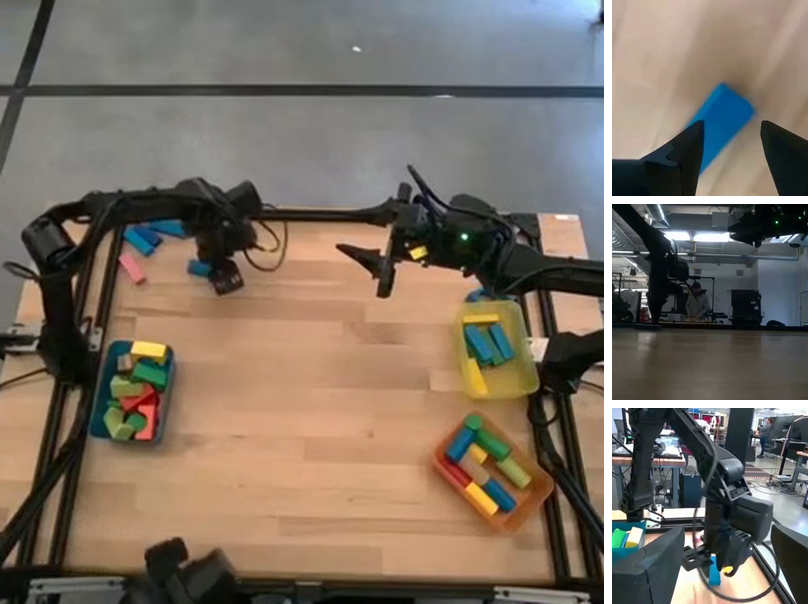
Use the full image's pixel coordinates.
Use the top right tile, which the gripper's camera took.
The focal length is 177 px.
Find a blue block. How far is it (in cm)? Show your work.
Location: (719, 122)
Edge pixels: (697, 112), (729, 141)
Span in the image = sqrt((729 - 697)^2 + (141 - 112)^2) = 43 px
Actual span: about 3.1 cm
Depth = focal length * actual span / span in the image = 177 * 3.1 / 43 = 12.8 cm
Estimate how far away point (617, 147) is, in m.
0.143
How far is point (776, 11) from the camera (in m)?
0.105
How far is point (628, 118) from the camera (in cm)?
13.4
